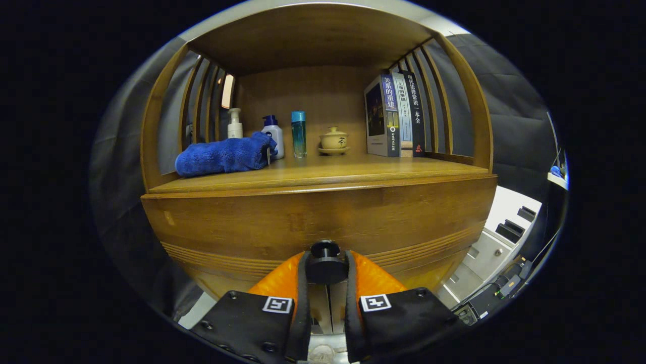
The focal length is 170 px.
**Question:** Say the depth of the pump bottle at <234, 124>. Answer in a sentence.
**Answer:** Its depth is about 367 millimeters.

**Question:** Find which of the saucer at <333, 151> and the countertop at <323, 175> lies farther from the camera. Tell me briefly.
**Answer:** Farther: the saucer

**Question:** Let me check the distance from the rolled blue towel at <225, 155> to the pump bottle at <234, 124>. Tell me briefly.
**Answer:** 244 millimeters

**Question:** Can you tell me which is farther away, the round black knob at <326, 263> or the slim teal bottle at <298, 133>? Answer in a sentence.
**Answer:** The slim teal bottle sits farther back.

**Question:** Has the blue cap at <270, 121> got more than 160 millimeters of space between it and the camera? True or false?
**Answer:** True

